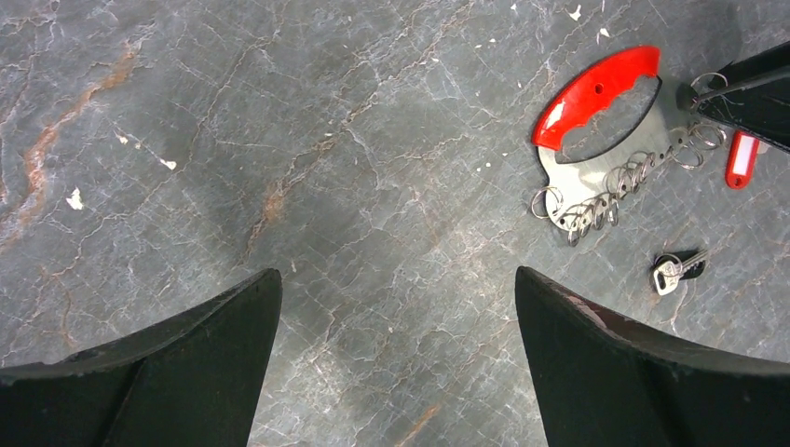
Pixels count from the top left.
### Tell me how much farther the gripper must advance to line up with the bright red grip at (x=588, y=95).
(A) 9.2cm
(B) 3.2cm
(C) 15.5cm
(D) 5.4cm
(C)

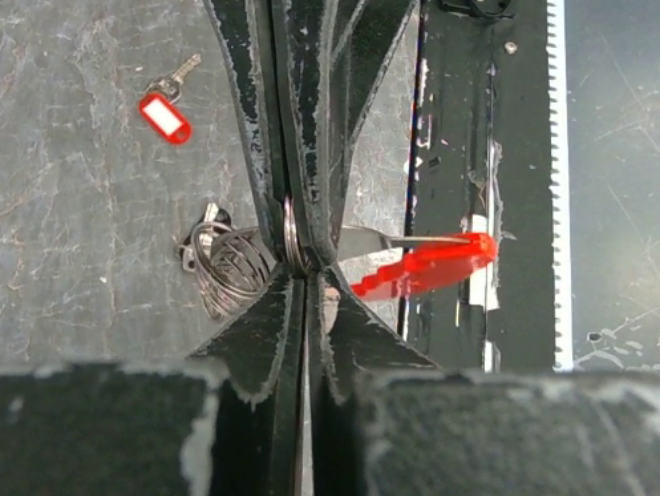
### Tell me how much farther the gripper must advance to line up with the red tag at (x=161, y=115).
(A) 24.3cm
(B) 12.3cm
(A)

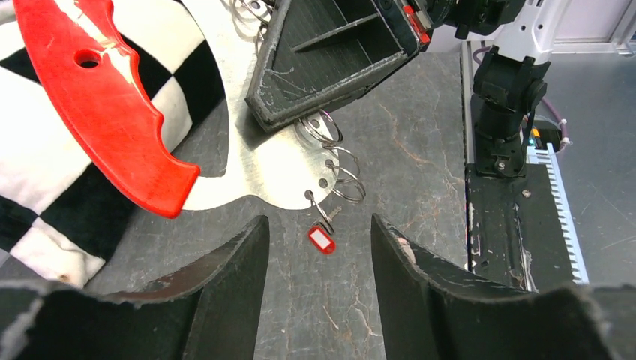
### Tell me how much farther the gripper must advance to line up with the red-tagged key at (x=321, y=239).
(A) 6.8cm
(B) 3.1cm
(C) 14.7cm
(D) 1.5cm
(C)

